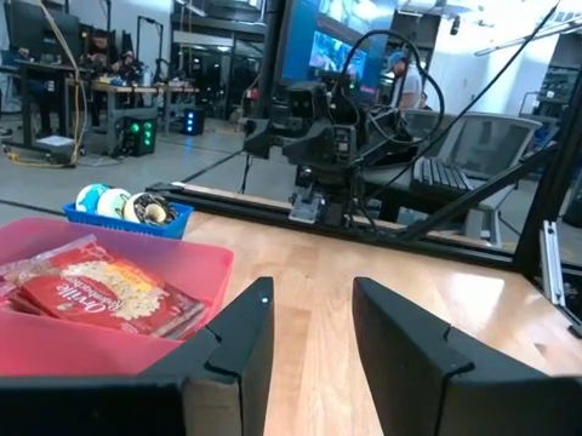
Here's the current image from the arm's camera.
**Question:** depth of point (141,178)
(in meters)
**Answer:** 3.759

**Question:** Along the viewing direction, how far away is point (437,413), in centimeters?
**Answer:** 6.3

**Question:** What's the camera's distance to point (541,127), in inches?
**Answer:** 70.1

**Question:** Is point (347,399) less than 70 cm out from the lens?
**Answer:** Yes.

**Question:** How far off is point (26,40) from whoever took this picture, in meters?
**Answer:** 3.523

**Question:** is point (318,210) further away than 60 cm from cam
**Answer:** Yes.

